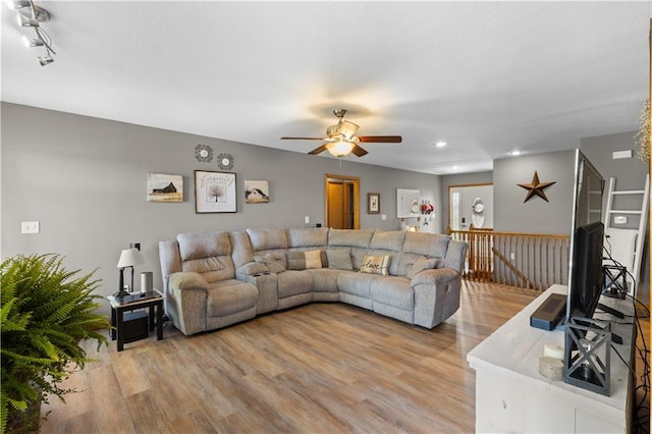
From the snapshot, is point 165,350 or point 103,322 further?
point 165,350

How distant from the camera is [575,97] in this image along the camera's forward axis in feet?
9.31

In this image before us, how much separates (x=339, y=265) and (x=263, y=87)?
2880 millimetres

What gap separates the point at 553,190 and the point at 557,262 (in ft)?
4.51

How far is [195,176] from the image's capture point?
4117 mm

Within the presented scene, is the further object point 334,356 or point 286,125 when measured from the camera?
point 286,125

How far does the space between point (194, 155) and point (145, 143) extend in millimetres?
604

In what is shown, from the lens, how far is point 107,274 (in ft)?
11.2

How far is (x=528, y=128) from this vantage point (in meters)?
3.95

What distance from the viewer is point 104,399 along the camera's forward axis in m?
2.08

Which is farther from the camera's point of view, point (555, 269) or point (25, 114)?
point (555, 269)

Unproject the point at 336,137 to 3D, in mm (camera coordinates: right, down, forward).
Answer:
(116, -865, 3145)

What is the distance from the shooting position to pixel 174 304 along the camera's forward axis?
3199 mm

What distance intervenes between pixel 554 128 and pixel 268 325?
14.9 ft

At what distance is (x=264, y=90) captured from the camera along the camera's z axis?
2.64 meters

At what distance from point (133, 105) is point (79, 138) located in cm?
86

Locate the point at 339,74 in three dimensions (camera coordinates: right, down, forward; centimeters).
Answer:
(11, -114, 233)

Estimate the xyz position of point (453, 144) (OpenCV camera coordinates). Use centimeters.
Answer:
(213, -121, 484)

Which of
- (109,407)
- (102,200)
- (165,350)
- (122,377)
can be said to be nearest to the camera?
(109,407)

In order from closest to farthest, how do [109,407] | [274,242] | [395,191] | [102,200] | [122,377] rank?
[109,407]
[122,377]
[102,200]
[274,242]
[395,191]

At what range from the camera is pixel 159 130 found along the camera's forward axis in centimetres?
381

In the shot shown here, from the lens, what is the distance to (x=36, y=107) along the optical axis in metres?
3.02

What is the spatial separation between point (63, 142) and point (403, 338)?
13.8 ft
